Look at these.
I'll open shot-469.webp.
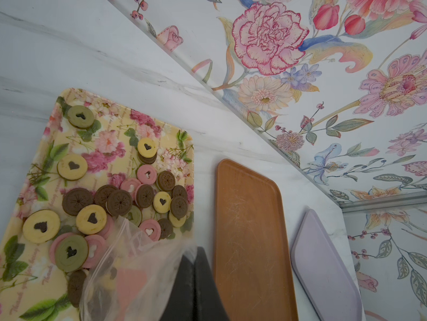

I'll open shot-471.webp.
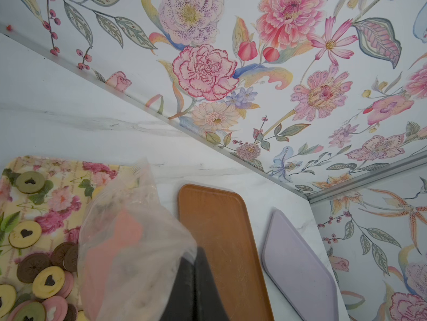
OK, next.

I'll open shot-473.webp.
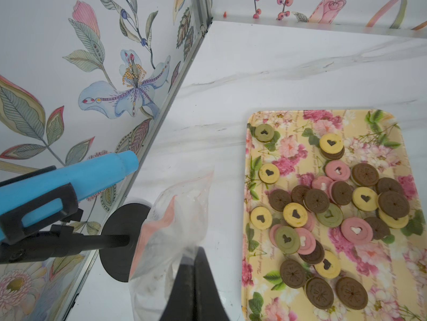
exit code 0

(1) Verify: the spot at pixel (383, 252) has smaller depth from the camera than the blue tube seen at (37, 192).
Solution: No
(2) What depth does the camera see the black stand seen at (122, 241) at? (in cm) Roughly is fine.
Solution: 27 cm.
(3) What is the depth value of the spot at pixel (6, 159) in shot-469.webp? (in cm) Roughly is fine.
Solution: It's roughly 17 cm from the lens.
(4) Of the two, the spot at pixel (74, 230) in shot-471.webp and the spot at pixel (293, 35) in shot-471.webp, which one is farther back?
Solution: That's the spot at pixel (293, 35) in shot-471.webp.
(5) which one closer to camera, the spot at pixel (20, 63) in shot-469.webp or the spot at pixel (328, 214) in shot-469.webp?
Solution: I'd say the spot at pixel (20, 63) in shot-469.webp.
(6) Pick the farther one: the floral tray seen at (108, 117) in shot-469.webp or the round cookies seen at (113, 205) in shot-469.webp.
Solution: That would be the floral tray.
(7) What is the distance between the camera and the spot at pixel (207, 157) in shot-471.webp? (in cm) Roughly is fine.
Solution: That's 53 cm.
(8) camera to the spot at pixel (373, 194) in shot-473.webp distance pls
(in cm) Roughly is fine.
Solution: It's 27 cm away.
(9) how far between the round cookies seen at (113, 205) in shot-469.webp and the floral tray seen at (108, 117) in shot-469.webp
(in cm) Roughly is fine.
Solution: About 13 cm.
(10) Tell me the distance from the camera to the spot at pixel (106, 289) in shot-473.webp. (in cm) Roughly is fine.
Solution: I'd say 27 cm.
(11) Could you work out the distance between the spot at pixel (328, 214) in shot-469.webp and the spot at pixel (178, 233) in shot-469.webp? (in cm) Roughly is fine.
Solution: Just about 62 cm.
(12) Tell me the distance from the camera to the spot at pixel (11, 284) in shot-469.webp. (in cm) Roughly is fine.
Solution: Estimated at 15 cm.
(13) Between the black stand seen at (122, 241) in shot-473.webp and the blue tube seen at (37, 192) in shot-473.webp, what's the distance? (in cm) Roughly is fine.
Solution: ~17 cm
